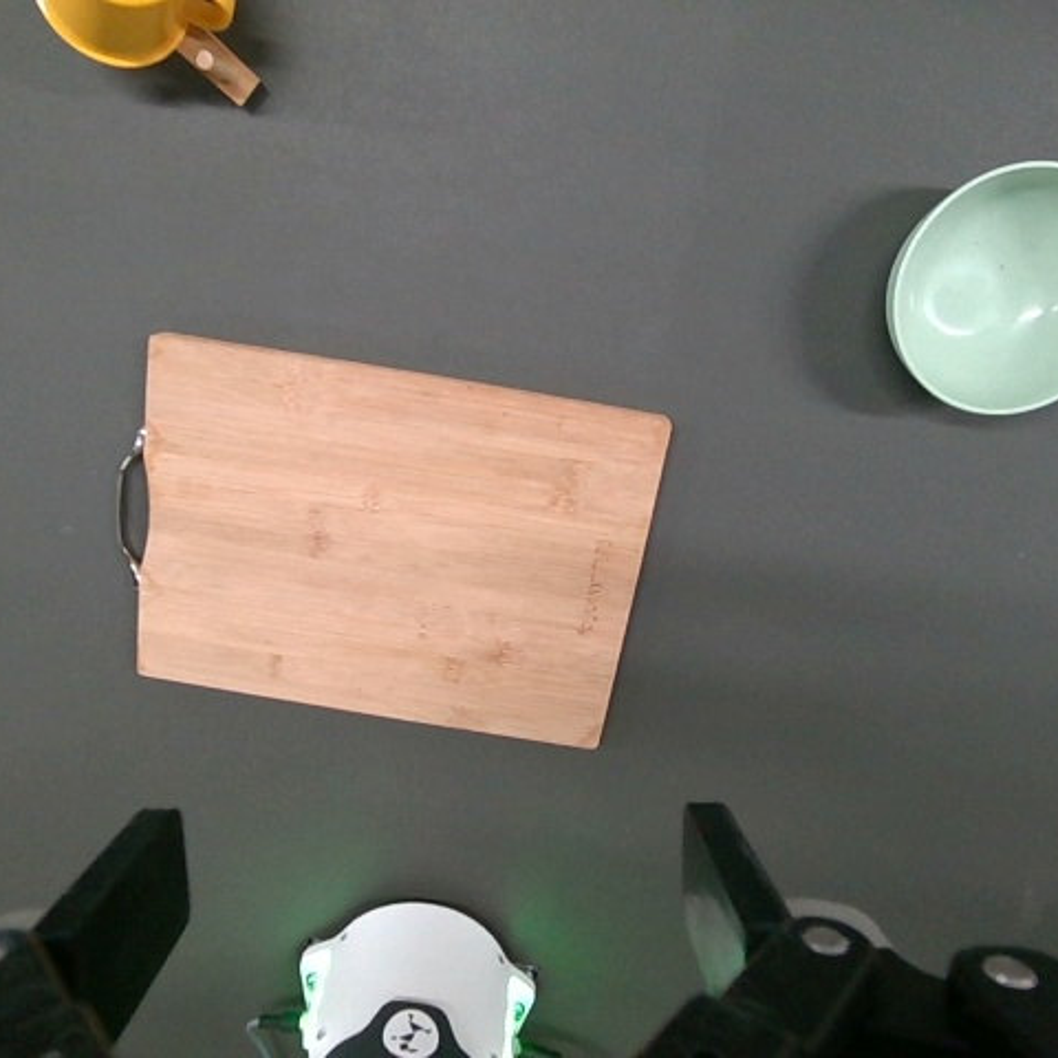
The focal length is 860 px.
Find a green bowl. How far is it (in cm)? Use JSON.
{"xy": [1017, 281], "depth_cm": 50.8}
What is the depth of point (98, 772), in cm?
64.1
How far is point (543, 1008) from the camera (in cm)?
69.3
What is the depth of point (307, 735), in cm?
62.4
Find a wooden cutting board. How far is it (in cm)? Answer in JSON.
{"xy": [380, 541], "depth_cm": 56.4}
